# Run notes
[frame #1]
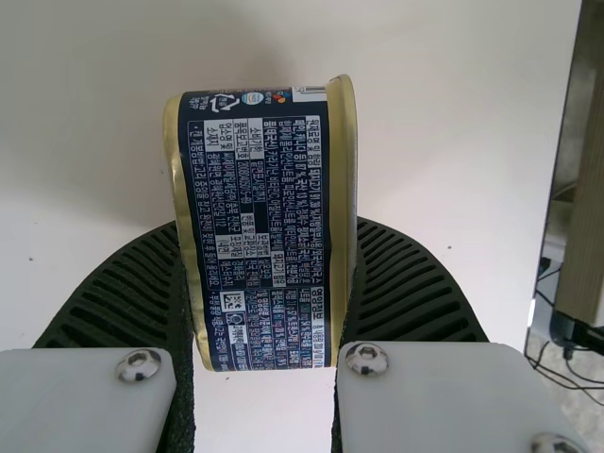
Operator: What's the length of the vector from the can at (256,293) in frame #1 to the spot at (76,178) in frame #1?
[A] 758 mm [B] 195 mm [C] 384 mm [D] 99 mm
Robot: D
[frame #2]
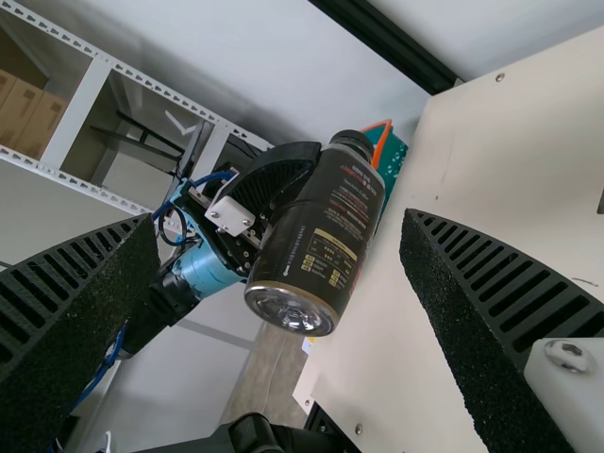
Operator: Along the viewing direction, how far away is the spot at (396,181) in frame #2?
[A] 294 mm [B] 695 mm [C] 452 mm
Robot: B
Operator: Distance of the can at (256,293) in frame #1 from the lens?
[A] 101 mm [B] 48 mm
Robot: A
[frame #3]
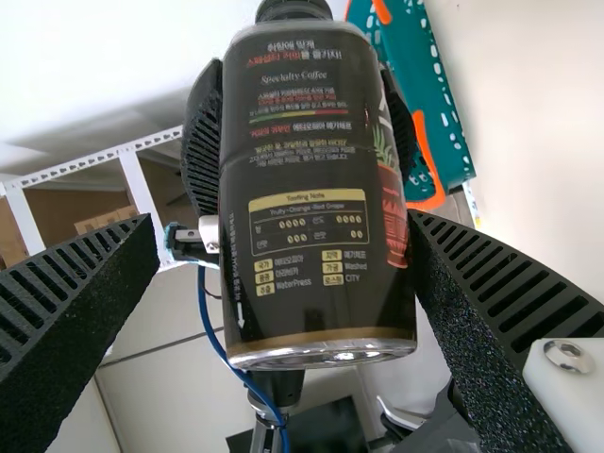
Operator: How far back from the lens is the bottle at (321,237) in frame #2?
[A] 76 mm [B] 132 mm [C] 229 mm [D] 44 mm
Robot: C
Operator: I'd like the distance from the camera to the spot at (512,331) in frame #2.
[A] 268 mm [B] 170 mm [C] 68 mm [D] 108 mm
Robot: C
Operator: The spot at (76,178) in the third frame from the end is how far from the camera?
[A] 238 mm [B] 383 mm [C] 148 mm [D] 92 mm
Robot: C
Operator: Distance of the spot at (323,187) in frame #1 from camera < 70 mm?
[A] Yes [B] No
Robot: B
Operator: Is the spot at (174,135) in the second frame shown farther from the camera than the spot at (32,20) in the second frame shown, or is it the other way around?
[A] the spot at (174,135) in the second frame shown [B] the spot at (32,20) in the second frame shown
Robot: A
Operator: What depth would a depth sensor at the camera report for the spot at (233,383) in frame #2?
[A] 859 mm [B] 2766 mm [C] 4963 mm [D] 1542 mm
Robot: B
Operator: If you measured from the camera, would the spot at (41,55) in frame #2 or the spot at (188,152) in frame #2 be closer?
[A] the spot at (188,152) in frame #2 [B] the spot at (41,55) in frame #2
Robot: A
